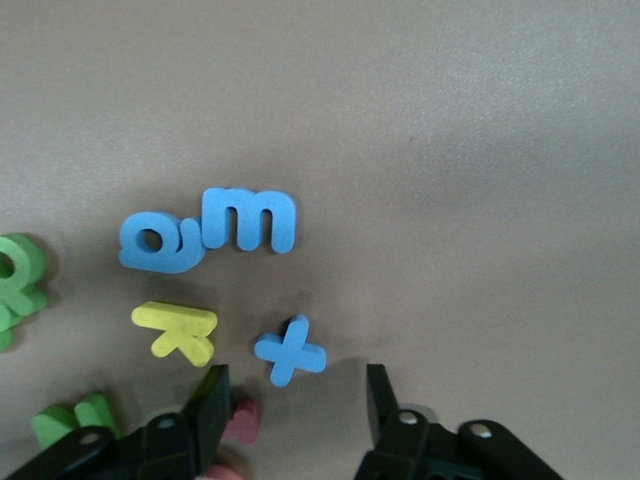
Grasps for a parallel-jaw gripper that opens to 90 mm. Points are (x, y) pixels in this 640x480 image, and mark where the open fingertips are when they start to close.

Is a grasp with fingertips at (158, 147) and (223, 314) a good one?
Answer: No

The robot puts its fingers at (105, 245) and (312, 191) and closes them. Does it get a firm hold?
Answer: Yes

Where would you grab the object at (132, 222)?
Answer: [[111, 214], [311, 246]]

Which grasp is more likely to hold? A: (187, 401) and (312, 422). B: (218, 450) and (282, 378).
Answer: A

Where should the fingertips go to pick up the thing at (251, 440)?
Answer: [[212, 408], [286, 426]]

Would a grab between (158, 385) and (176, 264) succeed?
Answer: No

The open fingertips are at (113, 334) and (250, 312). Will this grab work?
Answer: Yes

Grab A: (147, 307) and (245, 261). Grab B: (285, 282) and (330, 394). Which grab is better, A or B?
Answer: B

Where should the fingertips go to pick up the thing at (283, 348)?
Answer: [[242, 369], [341, 326]]

